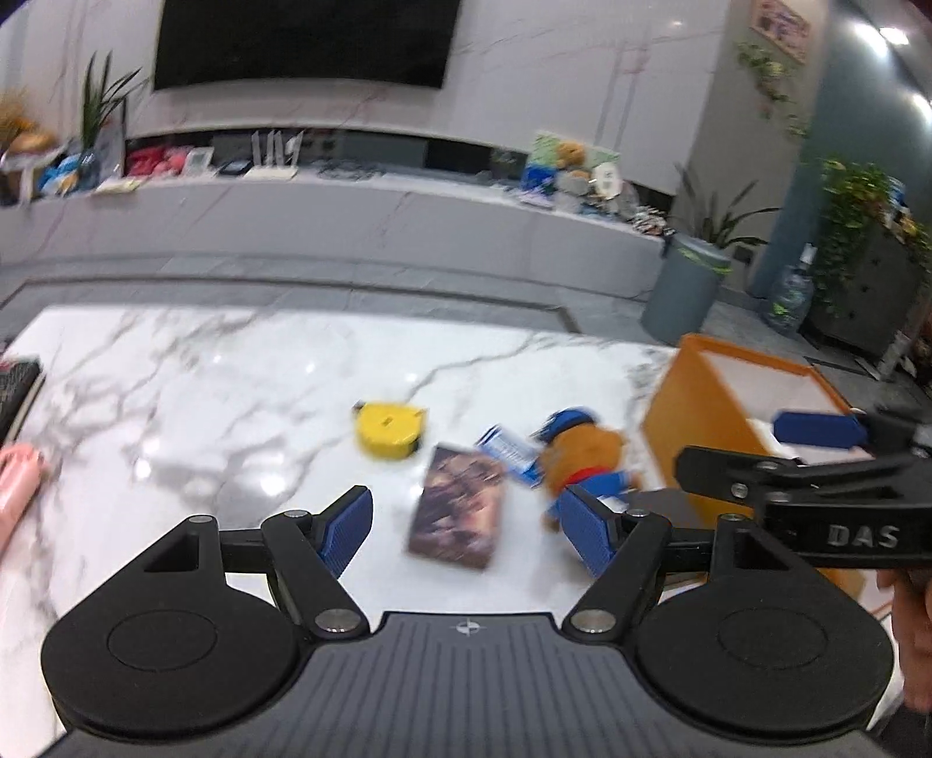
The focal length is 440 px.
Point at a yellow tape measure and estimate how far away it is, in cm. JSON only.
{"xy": [391, 429], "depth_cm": 33.0}
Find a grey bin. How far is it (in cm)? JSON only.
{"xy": [685, 286], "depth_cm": 137.6}
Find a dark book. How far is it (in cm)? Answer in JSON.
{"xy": [461, 508], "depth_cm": 27.9}
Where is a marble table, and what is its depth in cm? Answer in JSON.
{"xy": [204, 397], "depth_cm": 33.8}
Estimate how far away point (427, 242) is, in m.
1.54
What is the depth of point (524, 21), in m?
1.21
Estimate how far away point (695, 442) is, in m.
0.32
